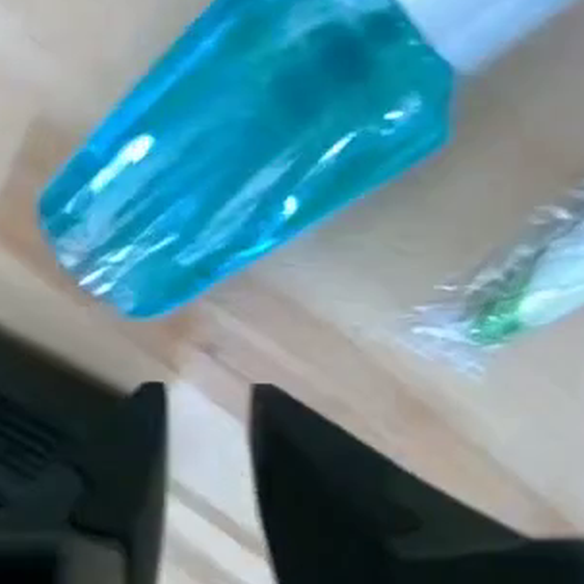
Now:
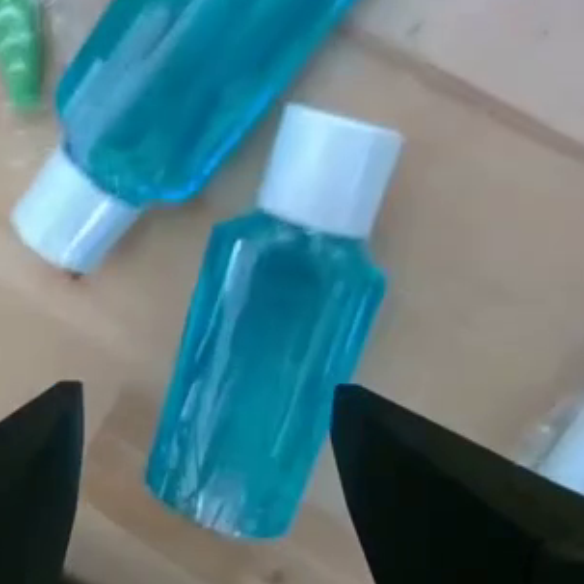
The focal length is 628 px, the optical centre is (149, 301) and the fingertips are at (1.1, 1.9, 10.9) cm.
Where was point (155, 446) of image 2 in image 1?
[54, 182]
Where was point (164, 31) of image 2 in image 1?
out of view
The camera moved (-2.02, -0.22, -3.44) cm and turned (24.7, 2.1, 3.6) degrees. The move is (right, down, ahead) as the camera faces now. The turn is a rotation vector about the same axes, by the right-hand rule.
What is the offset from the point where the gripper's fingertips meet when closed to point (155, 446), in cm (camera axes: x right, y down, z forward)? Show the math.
In image 1: (54, 182)
Lens distortion: small
Corrected for the turn = (54, 182) rotated by (-24.7, -2.1, -3.6) degrees = (30, 464)
Disparity in x = 30 - 155 = -125 px
Pixels from centre = 30 - 149 = -119 px
Depth = (focal length * move right - pixels from centre * move ahead) / disparity = (628 * (-2.02) - (-119) * (-3.44)) / (-125) = (-1268.56 - 409.36) / (-125) = -1677.92 / (-125) = 13.4 cm
Right of the camera = (x - centre x) * depth / focal length = (155 - 149) * 13.4 / 628 = 0.1 cm
Down from the camera = (y - centre y) * depth / focal length = (446 - 301) * 13.4 / 628 = 3.1 cm
Offset = (right, down, depth) - fingertips = (0.1, 3.1, 13.4) - (1.1, 1.9, 10.9) = (-1.0, 1.2, 2.5) cm
Between the fingers? no
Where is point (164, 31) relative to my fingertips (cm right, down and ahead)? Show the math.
In image 1: out of view, so can't triangulate
Depth by eye: about 11.5 cm
Right of the camera = (x - centre x) * depth / focal length = (164 - 149) * 11.5 / 628 = 0.3 cm
Down from the camera = (y - centre y) * depth / focal length = (31 - 301) * 11.5 / 628 = -4.9 cm
Offset = (right, down, depth) - fingertips = (0.3, -4.9, 11.5) - (1.1, 1.9, 10.9) = (-0.8, -6.8, 0.6) cm
Between the fingers? no
